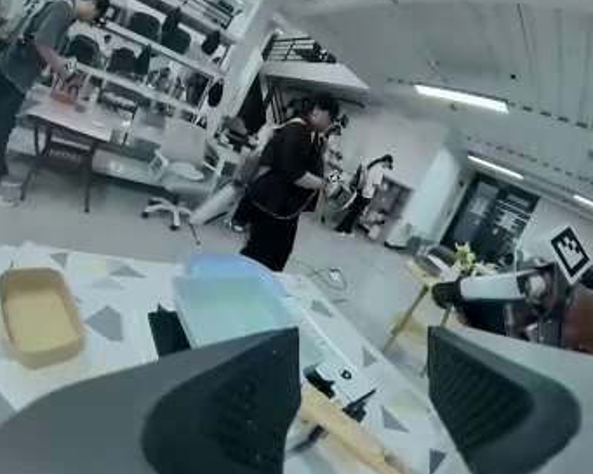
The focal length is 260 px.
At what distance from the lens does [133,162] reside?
2759mm

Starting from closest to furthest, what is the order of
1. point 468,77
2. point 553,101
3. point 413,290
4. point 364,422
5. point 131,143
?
point 364,422, point 553,101, point 468,77, point 131,143, point 413,290

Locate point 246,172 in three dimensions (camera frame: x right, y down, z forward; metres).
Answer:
(-0.305, -0.374, 1.548)

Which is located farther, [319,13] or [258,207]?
[319,13]

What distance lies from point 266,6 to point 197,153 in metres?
1.987

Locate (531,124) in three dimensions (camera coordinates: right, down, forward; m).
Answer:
(3.051, -1.461, 2.373)

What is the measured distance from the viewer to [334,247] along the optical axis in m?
3.743

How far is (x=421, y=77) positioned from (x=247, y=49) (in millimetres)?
2451

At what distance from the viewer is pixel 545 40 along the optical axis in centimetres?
113.2

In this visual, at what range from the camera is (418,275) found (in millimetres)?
1685

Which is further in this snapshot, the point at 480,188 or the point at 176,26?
the point at 480,188

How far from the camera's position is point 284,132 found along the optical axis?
1.410 m

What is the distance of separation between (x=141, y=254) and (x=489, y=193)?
17.002 ft

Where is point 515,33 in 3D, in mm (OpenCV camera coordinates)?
(1757, -1706, 1297)

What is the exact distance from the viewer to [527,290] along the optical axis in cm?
20.9

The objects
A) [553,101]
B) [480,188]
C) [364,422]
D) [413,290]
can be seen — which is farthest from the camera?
[480,188]

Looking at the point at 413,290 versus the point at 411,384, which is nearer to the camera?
the point at 411,384

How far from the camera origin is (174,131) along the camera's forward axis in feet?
7.355

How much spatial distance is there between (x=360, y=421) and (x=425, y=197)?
4604 mm

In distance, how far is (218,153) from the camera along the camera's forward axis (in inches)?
103.84

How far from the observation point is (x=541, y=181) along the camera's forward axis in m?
3.289

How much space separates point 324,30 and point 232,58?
4.723 feet

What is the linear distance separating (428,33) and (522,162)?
321.1 cm
